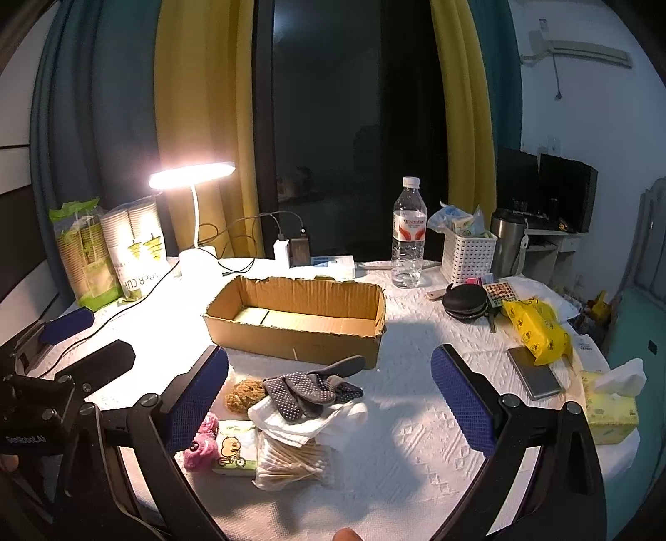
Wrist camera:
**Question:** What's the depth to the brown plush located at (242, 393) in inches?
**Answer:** It's roughly 10.1 inches from the lens.

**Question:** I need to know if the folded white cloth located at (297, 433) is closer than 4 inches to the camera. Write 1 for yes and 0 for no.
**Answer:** 0

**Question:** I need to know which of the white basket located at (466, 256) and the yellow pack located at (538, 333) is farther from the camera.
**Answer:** It would be the white basket.

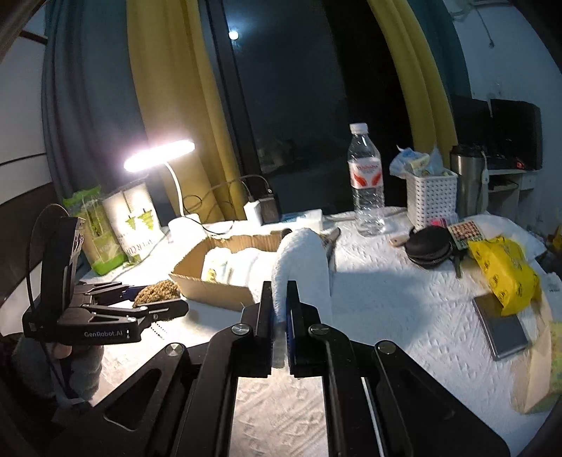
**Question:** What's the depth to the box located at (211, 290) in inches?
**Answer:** It's roughly 11.7 inches from the lens.

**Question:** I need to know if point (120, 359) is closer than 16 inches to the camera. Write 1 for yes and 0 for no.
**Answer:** 1

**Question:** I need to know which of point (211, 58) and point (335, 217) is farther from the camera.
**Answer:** It would be point (211, 58).

